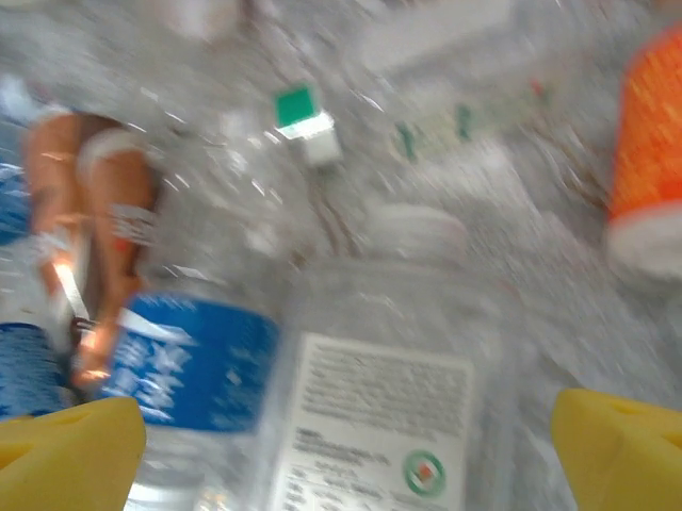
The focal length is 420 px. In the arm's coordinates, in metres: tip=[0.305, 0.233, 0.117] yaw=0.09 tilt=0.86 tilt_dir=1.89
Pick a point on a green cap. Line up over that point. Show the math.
Green cap: at (297, 108)
Where the gripper would land: (389, 416)
Gap right in the image: about -0.032 m
Gap up in the image: about 0.132 m
Image right, in the arm's axes = (cos(yaw), sin(yaw)) = (cos(0.09), sin(0.09)) = (0.996, 0.090)
Image up, in the arm's axes = (-sin(yaw), cos(yaw)) = (-0.090, 0.996)
Move = gap right * image right + gap up * image up = -0.032 * (0.996, 0.090) + 0.132 * (-0.090, 0.996) = (-0.044, 0.129) m
Goal = tip + move = (0.305, 0.233) + (-0.044, 0.129) = (0.261, 0.362) m
Length of the move = sqrt((-0.044)^2 + 0.129^2) = 0.136 m
Lined up to begin with (within 0.02 m)? 0.136 >= 0.02, so no
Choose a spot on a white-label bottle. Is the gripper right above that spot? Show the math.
White-label bottle: at (373, 426)
Where the gripper would land: (389, 416)
Gap right in the image: about -0.006 m
Gap up in the image: about -0.003 m
Image right, in the arm's axes = (cos(yaw), sin(yaw)) = (cos(0.09), sin(0.09)) = (0.996, 0.090)
Image up, in the arm's axes = (-sin(yaw), cos(yaw)) = (-0.090, 0.996)
Move = gap right * image right + gap up * image up = -0.006 * (0.996, 0.090) + (-0.003) * (-0.090, 0.996) = (-0.006, -0.004) m
Goal = tip + move = (0.305, 0.233) + (-0.006, -0.004) = (0.299, 0.229) m
Length of the move = sqrt((-0.006)^2 + (-0.004)^2) = 0.007 m
Lined up (within 0.02 m)? 0.007 < 0.02, so yes
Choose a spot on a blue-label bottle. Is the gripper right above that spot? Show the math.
Blue-label bottle: at (193, 373)
Where the gripper would land: (389, 416)
Gap right in the image: about -0.068 m
Gap up in the image: about 0.016 m
Image right, in the arm's axes = (cos(yaw), sin(yaw)) = (cos(0.09), sin(0.09)) = (0.996, 0.090)
Image up, in the arm's axes = (-sin(yaw), cos(yaw)) = (-0.090, 0.996)
Move = gap right * image right + gap up * image up = -0.068 * (0.996, 0.090) + 0.016 * (-0.090, 0.996) = (-0.069, 0.010) m
Goal = tip + move = (0.305, 0.233) + (-0.069, 0.010) = (0.236, 0.243) m
Length of the move = sqrt((-0.069)^2 + 0.010^2) = 0.070 m
Lined up (within 0.02 m)? 0.070 >= 0.02, so no
